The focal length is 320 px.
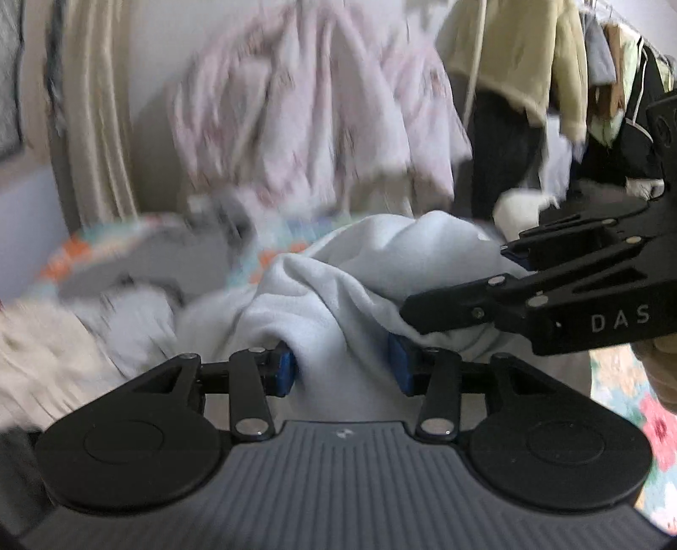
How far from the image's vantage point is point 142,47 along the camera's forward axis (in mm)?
847

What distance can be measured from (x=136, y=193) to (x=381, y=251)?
1.346 m

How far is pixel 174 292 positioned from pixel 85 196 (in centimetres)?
71.1

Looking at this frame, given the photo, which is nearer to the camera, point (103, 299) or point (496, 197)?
point (103, 299)

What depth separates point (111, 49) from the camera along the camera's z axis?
2.381 feet

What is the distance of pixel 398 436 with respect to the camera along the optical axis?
0.192 feet

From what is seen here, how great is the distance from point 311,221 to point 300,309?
24.83 inches

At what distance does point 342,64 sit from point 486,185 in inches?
27.14

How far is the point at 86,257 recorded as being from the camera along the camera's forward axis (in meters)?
0.499

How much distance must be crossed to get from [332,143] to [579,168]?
1.193 metres

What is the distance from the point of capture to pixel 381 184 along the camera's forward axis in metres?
0.980

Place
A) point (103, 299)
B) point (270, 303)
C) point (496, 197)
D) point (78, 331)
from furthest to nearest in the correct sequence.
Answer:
point (496, 197)
point (103, 299)
point (78, 331)
point (270, 303)

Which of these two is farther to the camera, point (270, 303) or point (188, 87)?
point (188, 87)

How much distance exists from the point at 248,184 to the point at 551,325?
722mm

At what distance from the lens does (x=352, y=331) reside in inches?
4.91

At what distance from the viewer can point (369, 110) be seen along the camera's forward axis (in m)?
0.680

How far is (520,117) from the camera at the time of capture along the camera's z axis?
97.2 cm

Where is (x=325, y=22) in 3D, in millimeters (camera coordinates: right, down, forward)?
(-45, -615, 638)

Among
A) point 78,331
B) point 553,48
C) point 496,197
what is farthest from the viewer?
point 496,197

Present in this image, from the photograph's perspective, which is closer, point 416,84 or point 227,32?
point 227,32

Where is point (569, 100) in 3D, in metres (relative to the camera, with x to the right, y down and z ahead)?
(0.774, -0.558, 0.765)

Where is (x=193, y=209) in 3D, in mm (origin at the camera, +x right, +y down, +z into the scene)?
(-330, -119, 641)
